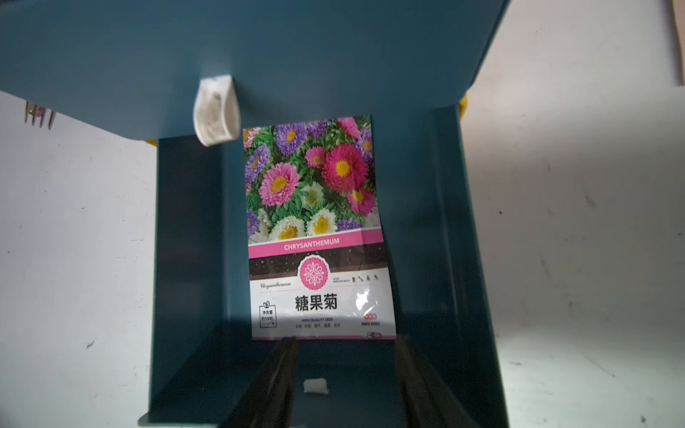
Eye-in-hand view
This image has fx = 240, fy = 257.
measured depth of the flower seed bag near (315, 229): 189 mm
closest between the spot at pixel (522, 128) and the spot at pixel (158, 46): The spot at pixel (158, 46)
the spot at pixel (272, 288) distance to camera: 191 mm
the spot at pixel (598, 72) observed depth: 160 mm
